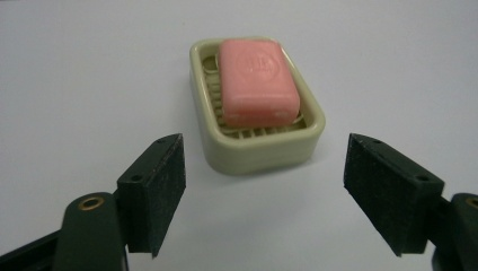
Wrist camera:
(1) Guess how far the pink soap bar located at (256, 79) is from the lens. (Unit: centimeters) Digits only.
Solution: 17.0
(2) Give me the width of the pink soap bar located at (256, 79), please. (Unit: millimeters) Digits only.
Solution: 52
